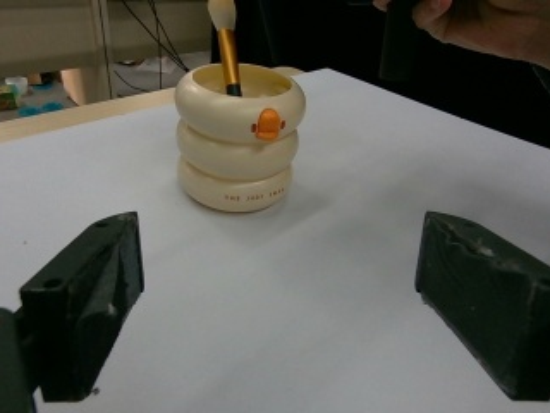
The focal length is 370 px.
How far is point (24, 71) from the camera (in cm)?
146.9
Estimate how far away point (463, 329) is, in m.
0.083
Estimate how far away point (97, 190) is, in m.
0.326
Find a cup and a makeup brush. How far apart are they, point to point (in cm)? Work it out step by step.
Cup: pixel (236, 135), depth: about 26.6 cm
Makeup brush: pixel (222, 23), depth: about 30.6 cm
Offset in the image plane: about 10.1 cm
Depth offset = 30.6 - 26.6 = 4.0 cm
Distance = sqrt(offset in the image plane^2 + depth offset^2) = sqrt(10.1^2 + 4.0^2) = 10.9 cm
